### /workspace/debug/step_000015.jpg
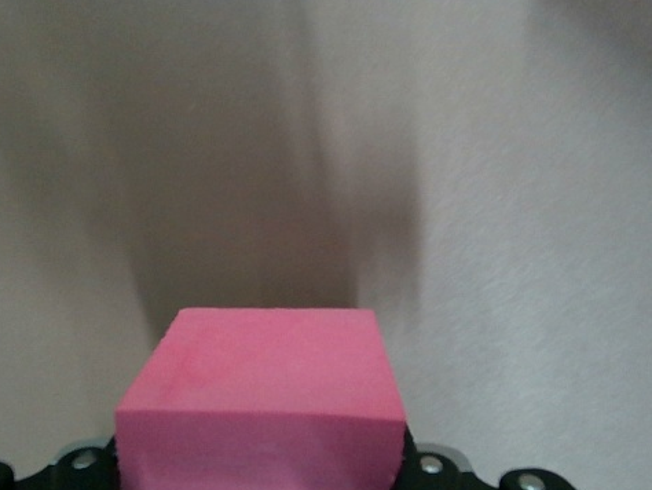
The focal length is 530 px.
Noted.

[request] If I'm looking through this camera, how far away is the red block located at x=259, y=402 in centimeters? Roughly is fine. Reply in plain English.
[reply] From where the picture was taken, the red block located at x=259, y=402 is about 11cm away.
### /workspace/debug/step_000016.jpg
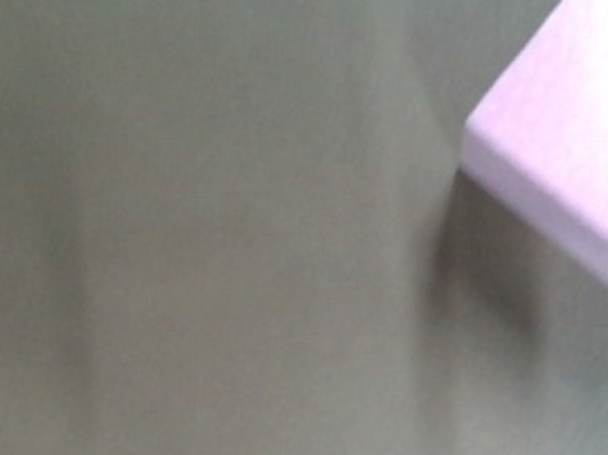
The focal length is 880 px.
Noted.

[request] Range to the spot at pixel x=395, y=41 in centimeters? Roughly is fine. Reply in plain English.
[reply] The spot at pixel x=395, y=41 appears at a camera distance of 23cm.
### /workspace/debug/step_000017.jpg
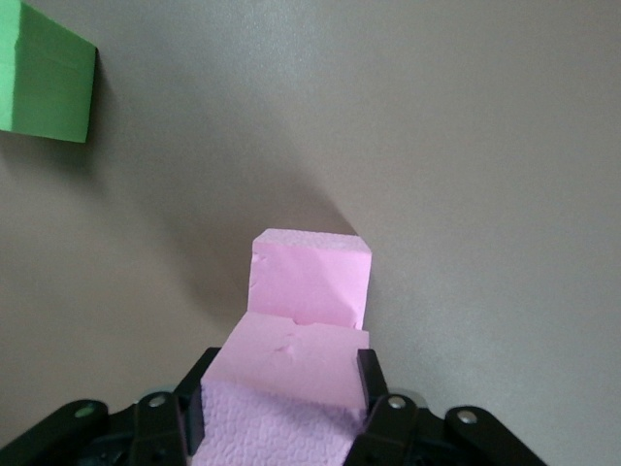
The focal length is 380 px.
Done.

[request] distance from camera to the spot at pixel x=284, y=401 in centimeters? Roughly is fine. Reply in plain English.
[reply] The distance between the lens and the spot at pixel x=284, y=401 is 13cm.
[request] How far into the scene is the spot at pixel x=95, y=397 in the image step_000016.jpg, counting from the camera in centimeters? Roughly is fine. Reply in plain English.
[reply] Measured from the camera, the spot at pixel x=95, y=397 in the image step_000016.jpg is 24cm away.
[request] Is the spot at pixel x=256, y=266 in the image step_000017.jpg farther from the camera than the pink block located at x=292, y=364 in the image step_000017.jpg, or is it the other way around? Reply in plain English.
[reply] Of the spot at pixel x=256, y=266 in the image step_000017.jpg and the pink block located at x=292, y=364 in the image step_000017.jpg, the more remote from the camera is the spot at pixel x=256, y=266 in the image step_000017.jpg.
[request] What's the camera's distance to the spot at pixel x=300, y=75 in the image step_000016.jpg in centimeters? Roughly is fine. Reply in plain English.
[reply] The picture puts the spot at pixel x=300, y=75 in the image step_000016.jpg at a depth of 23cm.
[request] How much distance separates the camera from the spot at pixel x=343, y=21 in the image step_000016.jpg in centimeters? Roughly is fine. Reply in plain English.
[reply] The camera is separated from the spot at pixel x=343, y=21 in the image step_000016.jpg by 23cm.
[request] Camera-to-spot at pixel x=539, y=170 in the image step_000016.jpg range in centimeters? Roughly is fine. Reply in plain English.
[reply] The estimated depth of the spot at pixel x=539, y=170 in the image step_000016.jpg from the camera is 16cm.
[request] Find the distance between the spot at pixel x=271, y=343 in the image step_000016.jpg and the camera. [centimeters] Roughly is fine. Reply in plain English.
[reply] The distance from the camera to the spot at pixel x=271, y=343 in the image step_000016.jpg is 23cm.
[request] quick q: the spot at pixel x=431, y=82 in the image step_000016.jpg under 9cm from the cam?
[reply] Nope
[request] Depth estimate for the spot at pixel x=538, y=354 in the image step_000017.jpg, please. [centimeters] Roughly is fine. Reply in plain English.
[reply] The camera sees the spot at pixel x=538, y=354 in the image step_000017.jpg at a depth of 26cm.
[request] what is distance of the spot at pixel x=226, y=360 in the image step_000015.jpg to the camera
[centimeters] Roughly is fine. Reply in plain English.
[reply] Relative to the camera, the spot at pixel x=226, y=360 in the image step_000015.jpg sits at a depth of 13cm.
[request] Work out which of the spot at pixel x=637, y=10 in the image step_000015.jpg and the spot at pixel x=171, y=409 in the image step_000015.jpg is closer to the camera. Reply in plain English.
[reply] Of the spot at pixel x=637, y=10 in the image step_000015.jpg and the spot at pixel x=171, y=409 in the image step_000015.jpg, the shallower in depth is the spot at pixel x=171, y=409 in the image step_000015.jpg.
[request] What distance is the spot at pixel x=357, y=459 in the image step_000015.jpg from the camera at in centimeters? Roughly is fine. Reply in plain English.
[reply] The spot at pixel x=357, y=459 in the image step_000015.jpg is at a depth of 11cm.
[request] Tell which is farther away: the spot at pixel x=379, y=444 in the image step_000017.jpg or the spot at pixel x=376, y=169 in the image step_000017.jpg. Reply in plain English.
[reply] Depth comparison of the spot at pixel x=379, y=444 in the image step_000017.jpg and the spot at pixel x=376, y=169 in the image step_000017.jpg: the farther is the spot at pixel x=376, y=169 in the image step_000017.jpg.
